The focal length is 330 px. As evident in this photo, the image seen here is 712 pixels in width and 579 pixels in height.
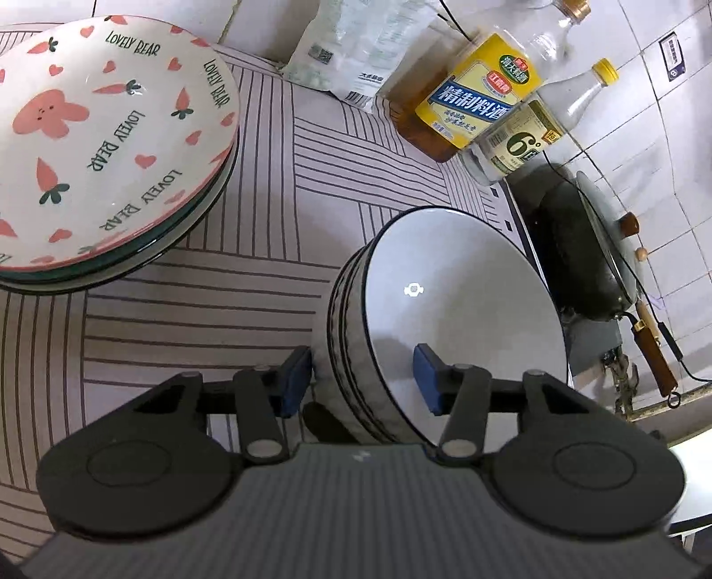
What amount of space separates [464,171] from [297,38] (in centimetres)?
27.9

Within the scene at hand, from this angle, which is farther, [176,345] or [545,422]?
[176,345]

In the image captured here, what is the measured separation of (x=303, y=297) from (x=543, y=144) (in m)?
0.362

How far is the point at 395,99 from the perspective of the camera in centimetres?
38.8

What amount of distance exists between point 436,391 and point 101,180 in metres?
0.192

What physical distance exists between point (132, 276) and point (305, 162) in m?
0.165

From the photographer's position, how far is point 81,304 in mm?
131

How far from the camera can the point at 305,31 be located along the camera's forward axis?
25.8cm

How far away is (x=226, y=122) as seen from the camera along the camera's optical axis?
0.561 ft

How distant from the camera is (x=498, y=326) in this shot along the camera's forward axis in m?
0.172

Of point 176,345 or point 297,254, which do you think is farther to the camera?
point 297,254

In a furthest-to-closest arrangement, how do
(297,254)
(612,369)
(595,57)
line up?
(612,369)
(595,57)
(297,254)

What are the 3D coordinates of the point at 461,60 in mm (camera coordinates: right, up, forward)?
(113, 233, 296)

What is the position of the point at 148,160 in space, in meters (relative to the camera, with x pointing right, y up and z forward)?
(-0.121, 0.067, 0.158)

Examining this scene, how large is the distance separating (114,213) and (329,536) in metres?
0.168

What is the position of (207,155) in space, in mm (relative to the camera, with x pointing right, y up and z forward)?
(-81, 65, 160)

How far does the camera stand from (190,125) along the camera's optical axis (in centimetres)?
17.5

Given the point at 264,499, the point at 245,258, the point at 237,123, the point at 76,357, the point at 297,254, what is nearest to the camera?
the point at 264,499

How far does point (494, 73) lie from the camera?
0.907ft

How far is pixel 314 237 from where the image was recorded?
9.36 inches

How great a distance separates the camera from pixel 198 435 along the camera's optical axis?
0.199 ft

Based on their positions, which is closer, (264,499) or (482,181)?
(264,499)

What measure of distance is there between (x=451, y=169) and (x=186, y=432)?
16.43 inches
